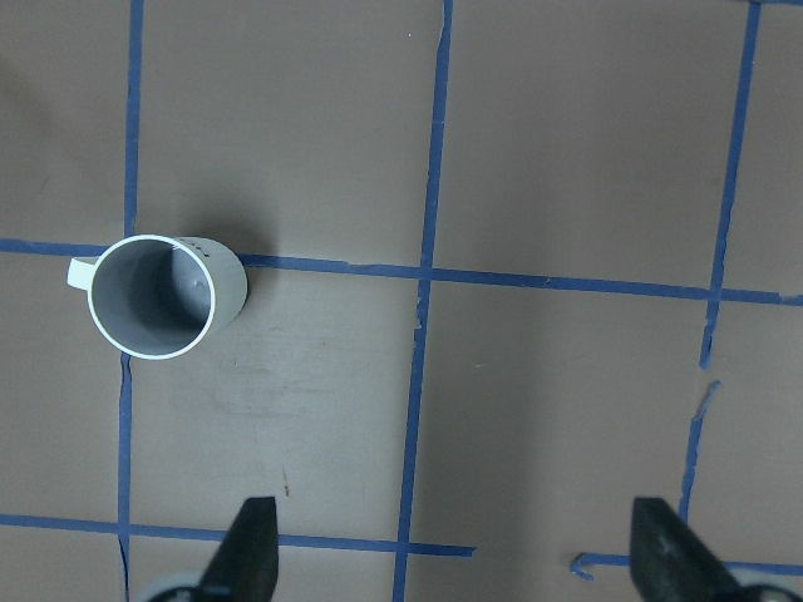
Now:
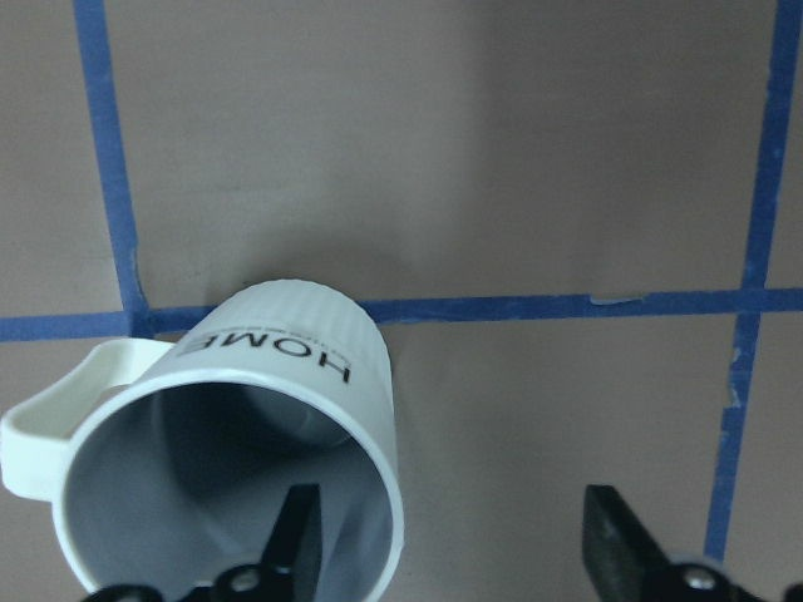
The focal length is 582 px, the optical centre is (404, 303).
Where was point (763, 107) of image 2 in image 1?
[424, 182]
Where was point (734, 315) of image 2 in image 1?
[417, 280]
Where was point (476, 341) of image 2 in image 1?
[290, 279]
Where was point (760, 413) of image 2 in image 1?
[433, 333]
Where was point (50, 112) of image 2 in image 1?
[108, 153]
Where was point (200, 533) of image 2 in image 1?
[140, 330]
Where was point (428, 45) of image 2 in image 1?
[275, 142]
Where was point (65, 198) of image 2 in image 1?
[107, 191]
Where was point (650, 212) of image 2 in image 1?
[374, 225]
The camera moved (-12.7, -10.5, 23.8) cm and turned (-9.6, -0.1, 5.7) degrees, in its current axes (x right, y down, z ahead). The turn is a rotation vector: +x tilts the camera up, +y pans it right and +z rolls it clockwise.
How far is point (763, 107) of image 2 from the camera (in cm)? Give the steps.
In image 1: (424, 182)
Lens distortion: small
Corrected for the turn = (424, 182) rotated by (9.6, 0.1, -5.7) degrees = (408, 74)
Shift in x = 408 - 763 = -355 px
Pixels from centre = 408 - 404 = 4 px
Depth = (focal length * move right - pixels from centre * move ahead) / shift = (582 * (-12.7) - 4 * 23.8) / (-355) = (-7391.4 - 95.2) / (-355) = -7486.6 / (-355) = 21.1 cm
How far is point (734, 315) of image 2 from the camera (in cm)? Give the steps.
In image 1: (417, 280)
Lens distortion: small
Corrected for the turn = (417, 280) rotated by (9.6, 0.1, -5.7) degrees = (411, 180)
Shift in x = 411 - 734 = -323 px
Pixels from centre = 411 - 404 = 7 px
Depth = (focal length * move right - pixels from centre * move ahead) / shift = (582 * (-12.7) - 7 * 23.8) / (-323) = (-7391.4 - 166.6) / (-323) = -7558 / (-323) = 23.4 cm
